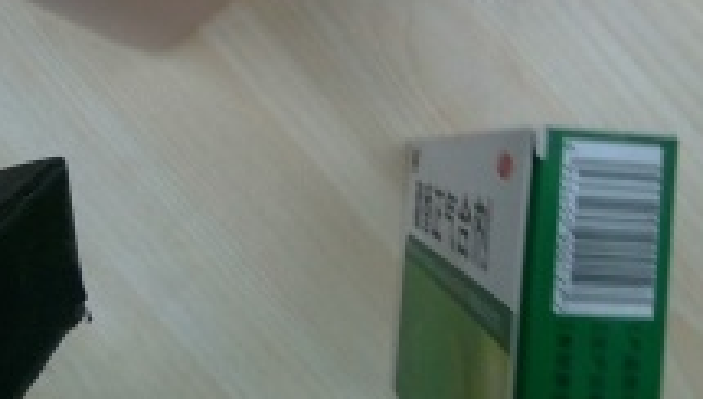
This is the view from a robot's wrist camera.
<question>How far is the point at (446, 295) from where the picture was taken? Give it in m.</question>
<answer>around 0.186 meters</answer>
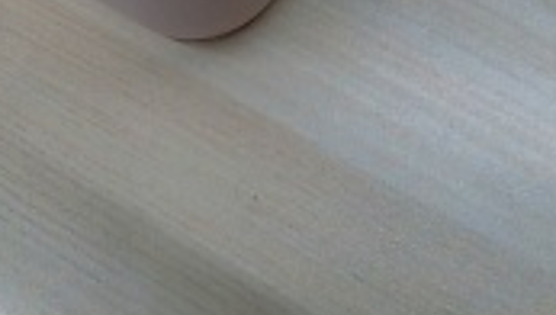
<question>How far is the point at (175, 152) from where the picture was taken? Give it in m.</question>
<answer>around 0.154 meters</answer>
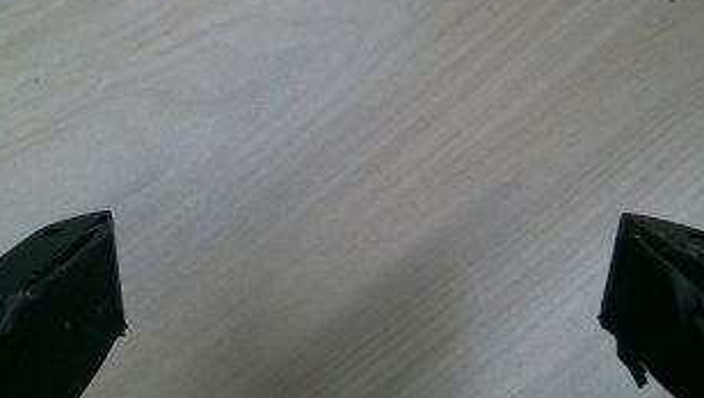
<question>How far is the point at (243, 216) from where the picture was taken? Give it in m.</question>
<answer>around 0.133 meters</answer>
